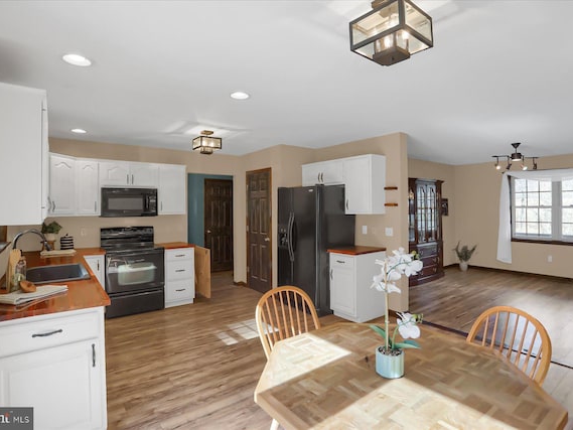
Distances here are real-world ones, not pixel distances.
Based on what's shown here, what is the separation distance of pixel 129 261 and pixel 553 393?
4.71m

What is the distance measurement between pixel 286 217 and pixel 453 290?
11.1ft

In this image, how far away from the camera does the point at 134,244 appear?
4.83 metres

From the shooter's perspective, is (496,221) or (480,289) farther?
(496,221)

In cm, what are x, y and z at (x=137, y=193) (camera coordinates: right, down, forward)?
(-217, -31, 472)

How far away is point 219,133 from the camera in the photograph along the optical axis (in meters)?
4.39

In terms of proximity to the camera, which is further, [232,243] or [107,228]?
[232,243]

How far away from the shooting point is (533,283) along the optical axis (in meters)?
6.29

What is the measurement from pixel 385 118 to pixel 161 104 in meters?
2.40

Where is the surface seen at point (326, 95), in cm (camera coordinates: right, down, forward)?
(36, -109, 295)

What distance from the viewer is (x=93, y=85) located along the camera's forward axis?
269cm

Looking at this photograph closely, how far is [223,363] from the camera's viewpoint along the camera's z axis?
3.07 metres

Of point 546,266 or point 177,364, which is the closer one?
point 177,364

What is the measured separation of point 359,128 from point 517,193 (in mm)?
5065

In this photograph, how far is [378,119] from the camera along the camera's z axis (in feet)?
12.3

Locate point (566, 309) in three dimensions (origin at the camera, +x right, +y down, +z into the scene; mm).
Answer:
(4074, 1376, 4739)

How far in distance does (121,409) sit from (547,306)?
225 inches

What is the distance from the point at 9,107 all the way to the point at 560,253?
8.49 m

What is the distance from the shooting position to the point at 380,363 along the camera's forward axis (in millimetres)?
1417

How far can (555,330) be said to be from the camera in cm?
395

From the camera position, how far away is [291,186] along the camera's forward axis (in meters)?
5.25

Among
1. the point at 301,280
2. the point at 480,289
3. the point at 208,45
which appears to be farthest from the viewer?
the point at 480,289

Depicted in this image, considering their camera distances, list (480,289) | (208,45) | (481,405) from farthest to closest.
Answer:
(480,289) → (208,45) → (481,405)
